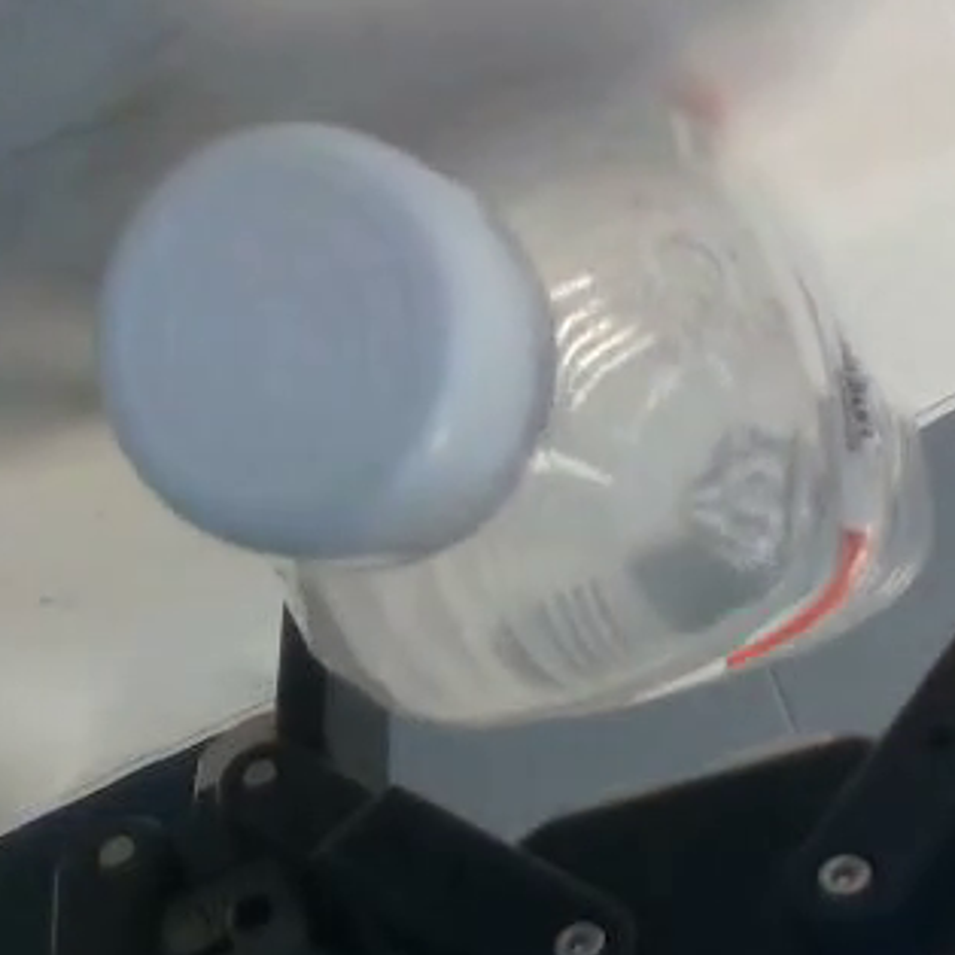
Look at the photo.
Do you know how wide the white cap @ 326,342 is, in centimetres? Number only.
3.5
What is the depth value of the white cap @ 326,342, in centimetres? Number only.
13.5
